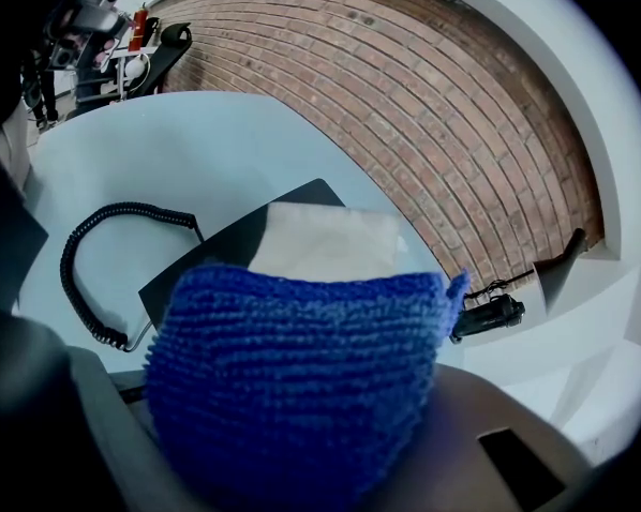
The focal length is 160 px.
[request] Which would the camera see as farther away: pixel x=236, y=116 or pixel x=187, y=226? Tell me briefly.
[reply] Farther: pixel x=236, y=116
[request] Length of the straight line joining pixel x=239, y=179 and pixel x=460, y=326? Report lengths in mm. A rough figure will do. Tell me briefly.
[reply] Approximately 650 millimeters.
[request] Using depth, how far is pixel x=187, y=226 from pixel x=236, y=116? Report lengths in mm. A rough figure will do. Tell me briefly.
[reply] Looks like 374 millimeters.
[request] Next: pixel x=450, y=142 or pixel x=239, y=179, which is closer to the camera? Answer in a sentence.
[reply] That would be pixel x=239, y=179.
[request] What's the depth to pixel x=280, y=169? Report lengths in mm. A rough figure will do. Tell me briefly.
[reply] About 293 millimeters.
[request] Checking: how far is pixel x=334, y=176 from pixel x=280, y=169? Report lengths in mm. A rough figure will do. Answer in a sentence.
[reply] My estimate is 164 millimeters.
